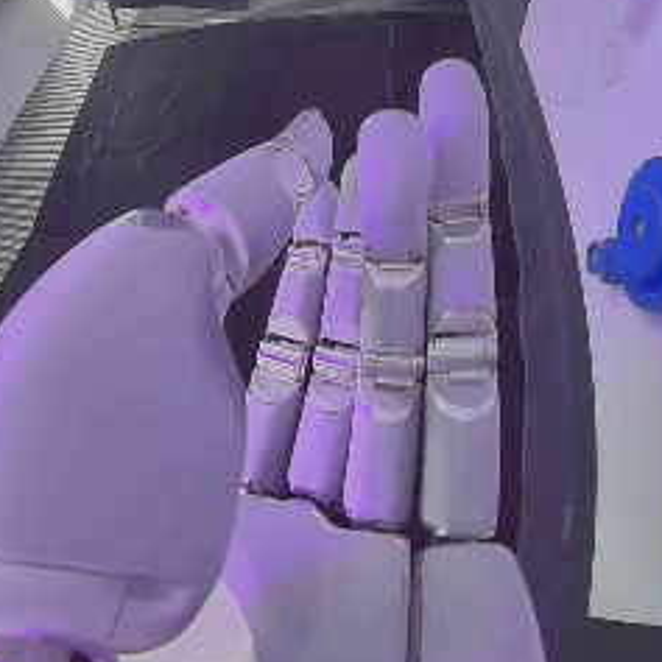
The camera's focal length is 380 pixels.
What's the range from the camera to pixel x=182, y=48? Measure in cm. Roughly 105 centimetres.
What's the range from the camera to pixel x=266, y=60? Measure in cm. Roughly 100 centimetres.
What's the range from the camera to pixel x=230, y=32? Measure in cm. Roughly 106 centimetres.
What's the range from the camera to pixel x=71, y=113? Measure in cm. Roughly 100 centimetres.
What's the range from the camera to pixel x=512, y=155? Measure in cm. Roughly 36 centimetres.
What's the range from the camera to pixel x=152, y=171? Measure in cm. Roughly 88 centimetres.
